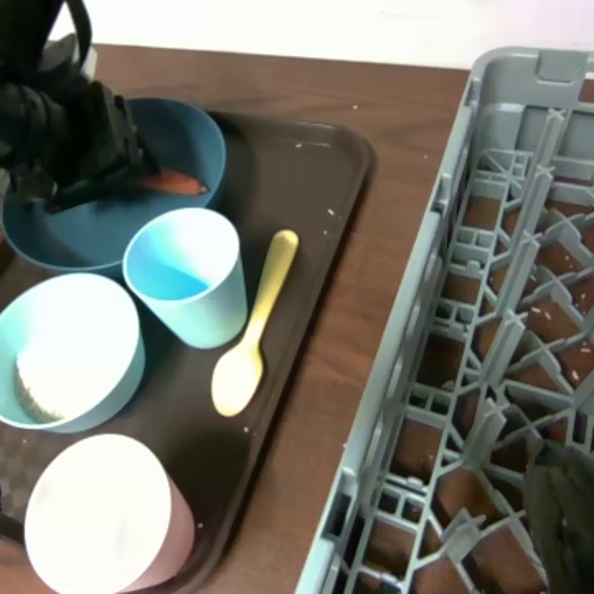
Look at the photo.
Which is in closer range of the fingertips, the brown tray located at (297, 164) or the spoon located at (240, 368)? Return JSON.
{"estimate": "spoon"}
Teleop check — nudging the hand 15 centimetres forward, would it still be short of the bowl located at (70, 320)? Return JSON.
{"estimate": true}
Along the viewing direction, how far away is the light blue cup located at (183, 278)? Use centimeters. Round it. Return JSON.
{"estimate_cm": 39}
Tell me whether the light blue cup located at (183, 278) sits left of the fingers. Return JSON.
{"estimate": true}
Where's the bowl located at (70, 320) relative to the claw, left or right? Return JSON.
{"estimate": "left"}
